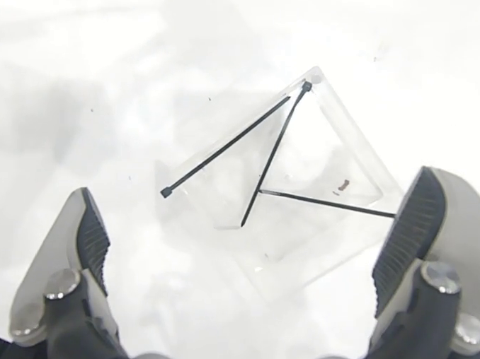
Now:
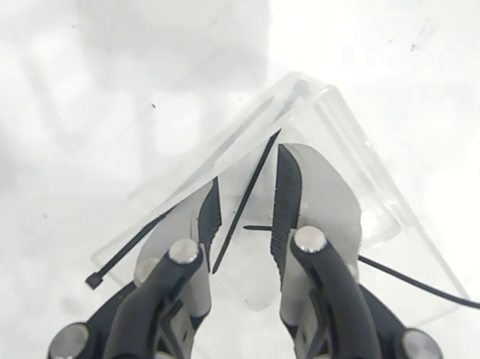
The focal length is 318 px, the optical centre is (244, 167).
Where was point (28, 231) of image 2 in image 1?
[115, 190]
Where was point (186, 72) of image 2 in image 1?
[232, 78]
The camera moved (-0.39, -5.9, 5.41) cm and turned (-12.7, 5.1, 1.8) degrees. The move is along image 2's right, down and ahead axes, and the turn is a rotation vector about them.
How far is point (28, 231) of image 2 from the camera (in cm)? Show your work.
Match in image 1: (115, 190)
Lens distortion: small
With the camera's turn undone = (115, 190) rotated by (12.7, -5.1, -1.8) degrees = (79, 123)
Shift in y = 123 - 231 = -108 px
Pixels from centre = 123 - 167 = -44 px
Depth = (focal length · move down - pixels from centre · move ahead) / shift = (318 · (-5.9) - (-44) · 5.41) / (-108) = (-1876.2 - (-238.04)) / (-108) = -1638.16 / (-108) = 15.2 cm
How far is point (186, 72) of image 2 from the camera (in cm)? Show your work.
Match in image 1: (232, 78)
Lens distortion: small
With the camera's turn undone = (232, 78) rotated by (12.7, -5.1, -1.8) degrees = (197, -5)
Shift in y = -5 - 72 = -77 px
Pixels from centre = -5 - 167 = -172 px
Depth = (focal length · move down - pixels from centre · move ahead) / shift = (318 · (-5.9) - (-172) · 5.41) / (-77) = (-1876.2 - (-930.52)) / (-77) = -945.68 / (-77) = 12.3 cm
